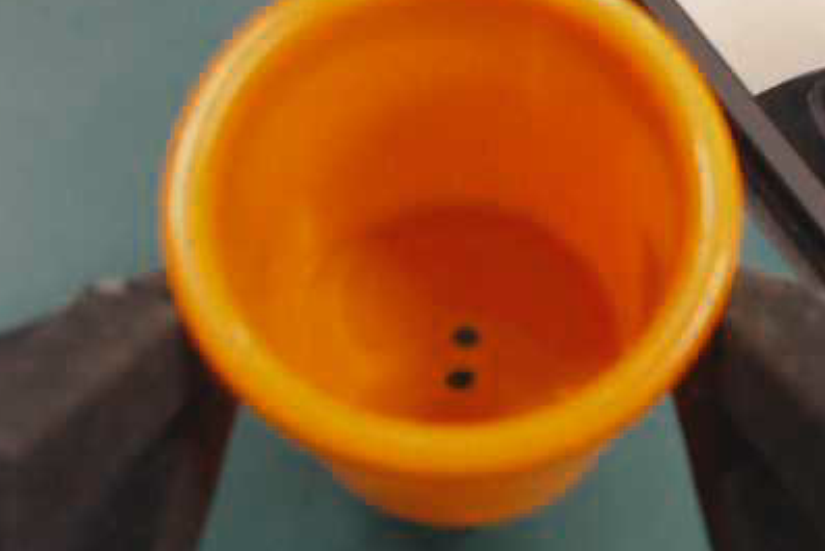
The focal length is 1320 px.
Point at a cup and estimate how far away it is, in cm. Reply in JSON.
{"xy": [454, 196], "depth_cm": 16.5}
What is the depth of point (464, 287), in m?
0.170
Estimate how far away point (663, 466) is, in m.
0.196
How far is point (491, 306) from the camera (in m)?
0.171
